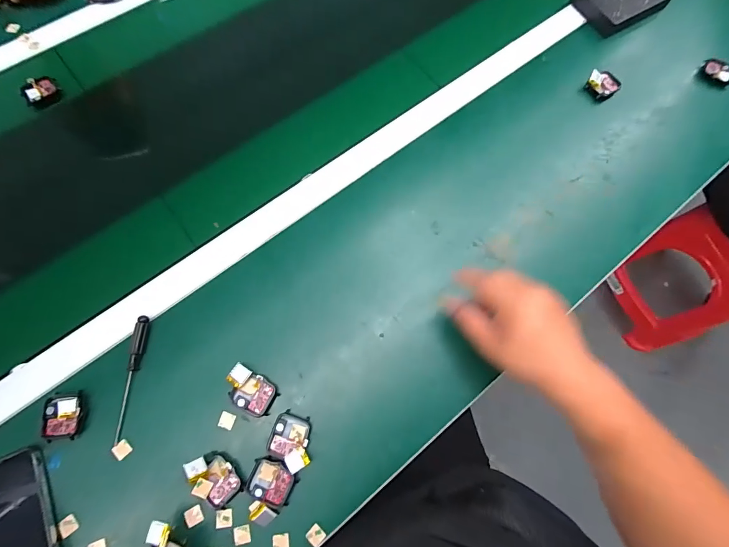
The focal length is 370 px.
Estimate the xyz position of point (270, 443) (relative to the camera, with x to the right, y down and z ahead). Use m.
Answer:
(-0.098, 0.177, 0.387)

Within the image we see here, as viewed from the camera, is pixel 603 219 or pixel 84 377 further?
pixel 603 219

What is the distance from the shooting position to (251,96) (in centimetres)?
62.9

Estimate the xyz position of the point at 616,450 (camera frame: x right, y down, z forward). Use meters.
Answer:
(0.213, 0.149, 0.314)

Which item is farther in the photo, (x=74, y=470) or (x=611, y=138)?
(x=611, y=138)

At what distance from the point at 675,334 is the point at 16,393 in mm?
1411

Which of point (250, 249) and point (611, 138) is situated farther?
point (611, 138)

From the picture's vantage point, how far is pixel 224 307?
0.44 m

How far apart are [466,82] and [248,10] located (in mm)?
356

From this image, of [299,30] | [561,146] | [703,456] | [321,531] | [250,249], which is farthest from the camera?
[703,456]

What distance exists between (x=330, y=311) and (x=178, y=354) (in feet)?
0.59

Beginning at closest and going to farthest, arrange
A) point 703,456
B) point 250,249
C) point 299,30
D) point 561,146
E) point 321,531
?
point 321,531
point 250,249
point 561,146
point 299,30
point 703,456

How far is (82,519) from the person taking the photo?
0.37m

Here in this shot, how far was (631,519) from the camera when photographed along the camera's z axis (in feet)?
1.10

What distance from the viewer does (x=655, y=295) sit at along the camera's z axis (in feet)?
4.09

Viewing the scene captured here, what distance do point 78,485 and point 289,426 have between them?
218 mm

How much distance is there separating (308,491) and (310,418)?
71 mm

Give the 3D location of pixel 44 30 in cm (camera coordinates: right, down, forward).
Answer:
(-46.2, -35.1, 53.7)

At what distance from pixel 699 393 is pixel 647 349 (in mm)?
177

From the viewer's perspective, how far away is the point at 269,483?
14.99 inches

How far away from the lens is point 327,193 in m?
0.48

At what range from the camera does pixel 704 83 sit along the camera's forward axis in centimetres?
56.0

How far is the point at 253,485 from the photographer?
1.233 feet
